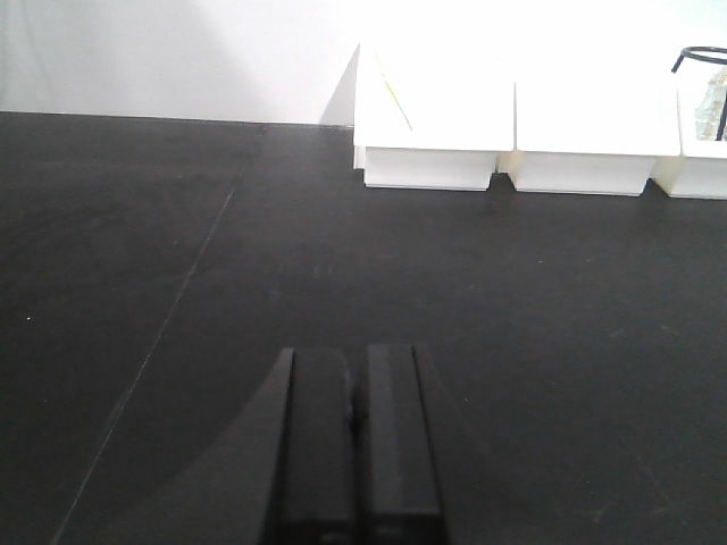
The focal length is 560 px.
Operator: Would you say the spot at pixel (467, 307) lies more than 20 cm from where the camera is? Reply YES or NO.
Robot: YES
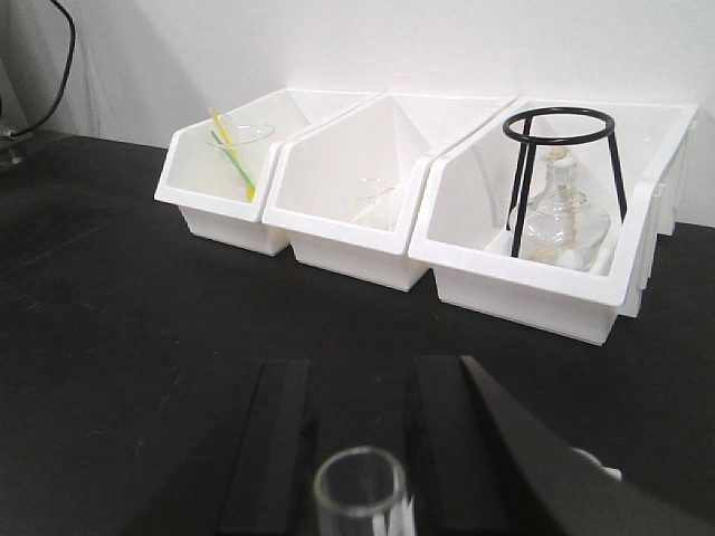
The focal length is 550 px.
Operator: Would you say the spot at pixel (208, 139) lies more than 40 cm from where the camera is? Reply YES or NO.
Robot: YES
